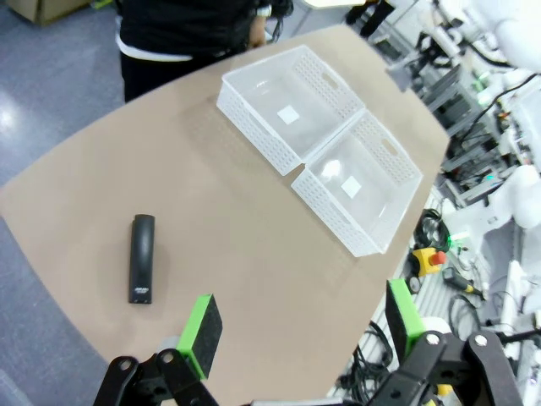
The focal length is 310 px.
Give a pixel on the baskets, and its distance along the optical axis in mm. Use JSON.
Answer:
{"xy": [254, 127], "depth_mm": 534}

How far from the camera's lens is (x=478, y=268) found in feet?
3.331

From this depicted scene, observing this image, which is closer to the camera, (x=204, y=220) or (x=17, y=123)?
(x=204, y=220)

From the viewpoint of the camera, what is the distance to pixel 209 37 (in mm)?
649

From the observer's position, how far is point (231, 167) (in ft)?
1.747

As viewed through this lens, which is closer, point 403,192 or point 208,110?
point 208,110

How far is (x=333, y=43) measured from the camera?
0.887 metres

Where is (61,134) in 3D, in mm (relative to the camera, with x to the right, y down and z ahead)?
(-1081, -379, 1289)

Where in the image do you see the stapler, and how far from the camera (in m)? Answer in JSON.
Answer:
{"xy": [142, 258], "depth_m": 0.361}

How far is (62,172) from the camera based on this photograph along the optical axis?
391 millimetres

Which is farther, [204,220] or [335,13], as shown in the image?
[335,13]

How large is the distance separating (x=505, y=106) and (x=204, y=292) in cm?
253.5

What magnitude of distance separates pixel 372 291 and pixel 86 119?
5.140ft

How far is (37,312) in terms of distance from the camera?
3.179 feet

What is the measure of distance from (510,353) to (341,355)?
0.871 metres

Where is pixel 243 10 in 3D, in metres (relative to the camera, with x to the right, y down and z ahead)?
(-0.066, -0.476, 0.634)

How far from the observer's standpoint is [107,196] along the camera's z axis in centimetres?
41.5

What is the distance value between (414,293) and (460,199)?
6.909ft

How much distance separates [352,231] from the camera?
53.3 centimetres
